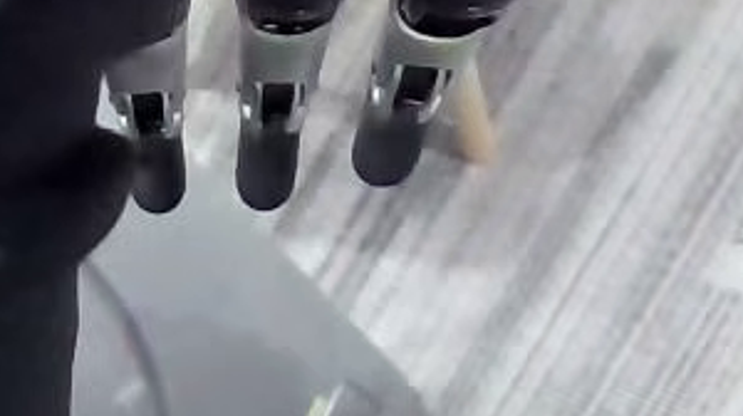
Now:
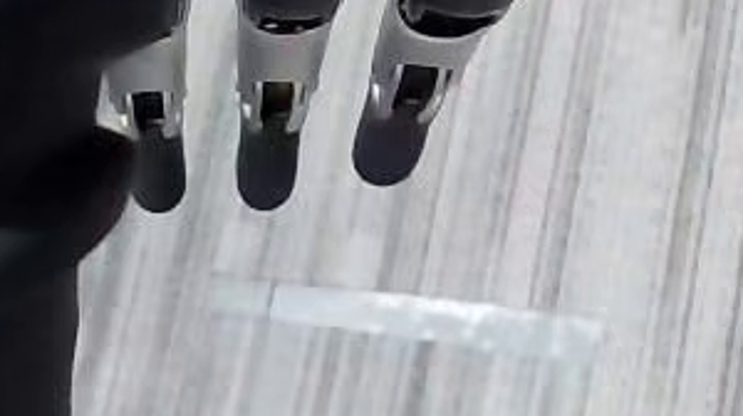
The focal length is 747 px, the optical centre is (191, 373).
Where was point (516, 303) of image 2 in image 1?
out of view
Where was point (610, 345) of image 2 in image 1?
out of view
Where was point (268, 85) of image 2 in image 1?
on the gripper
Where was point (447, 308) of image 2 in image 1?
out of view
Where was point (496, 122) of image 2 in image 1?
out of view
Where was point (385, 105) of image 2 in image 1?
on the gripper
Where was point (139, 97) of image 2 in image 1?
on the gripper
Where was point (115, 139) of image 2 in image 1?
on the gripper
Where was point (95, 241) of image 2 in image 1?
on the gripper
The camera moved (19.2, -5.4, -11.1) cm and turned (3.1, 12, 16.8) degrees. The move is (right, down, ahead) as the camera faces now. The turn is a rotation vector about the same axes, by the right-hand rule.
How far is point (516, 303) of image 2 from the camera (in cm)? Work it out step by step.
Match in image 1: out of view, so can't triangulate
Estimated depth ≈ 57.3 cm
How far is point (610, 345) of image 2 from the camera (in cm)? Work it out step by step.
Match in image 1: out of view, so can't triangulate
Estimated depth ≈ 54.6 cm
